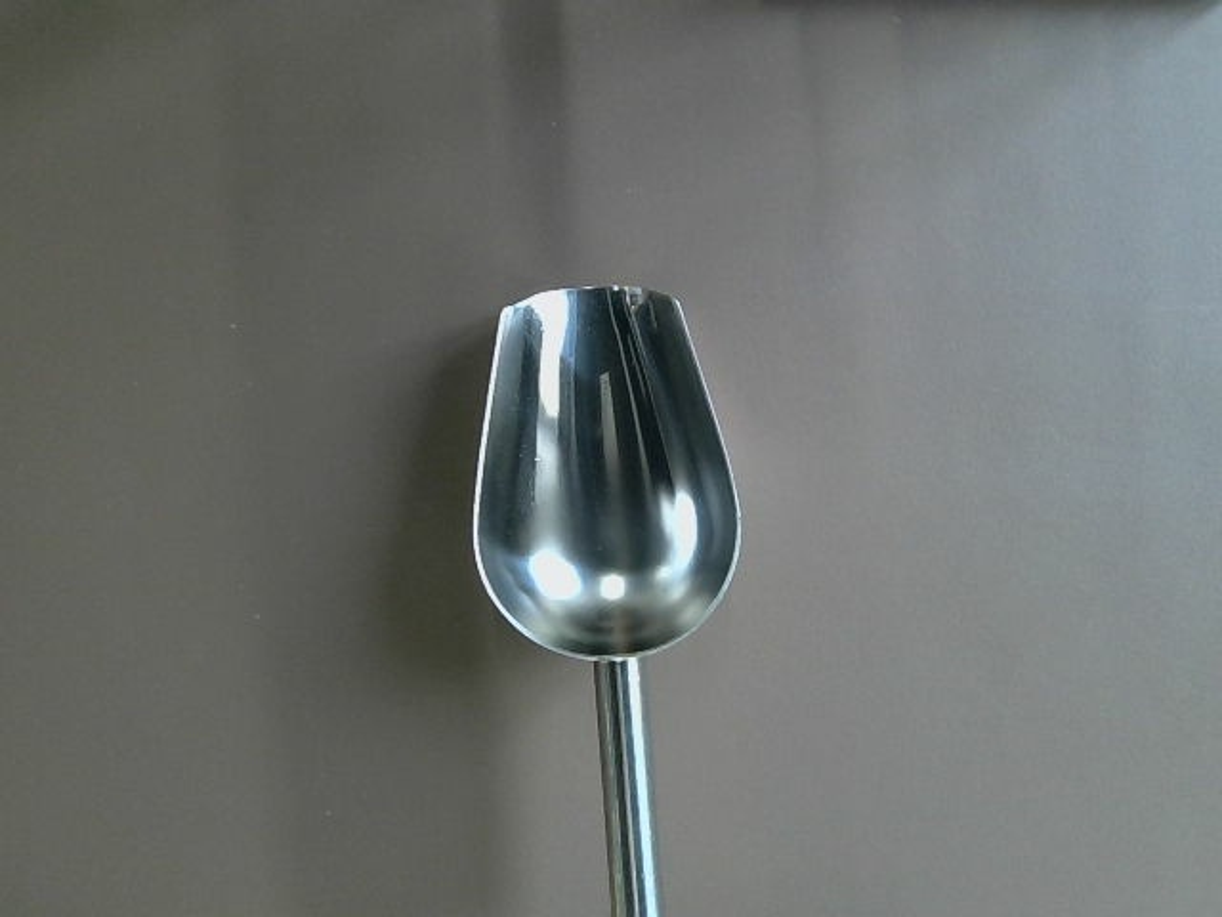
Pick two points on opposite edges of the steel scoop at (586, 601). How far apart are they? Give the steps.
Physical size ≈ 8.1 cm
Edges: (493, 601), (718, 601)
Size in pixels = 718 - 493 = 225 px
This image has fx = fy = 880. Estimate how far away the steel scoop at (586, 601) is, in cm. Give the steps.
Distance = focal length × physical size / size in pixels = 880 × 8.1 / 225 = 31.7 cm
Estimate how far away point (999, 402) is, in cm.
36.3
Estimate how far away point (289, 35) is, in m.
0.362
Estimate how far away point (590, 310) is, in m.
0.343
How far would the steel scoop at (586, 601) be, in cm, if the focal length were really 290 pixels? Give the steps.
Distance = focal length × physical size / size in pixels = 290 × 8.1 / 225 = 10.4 cm
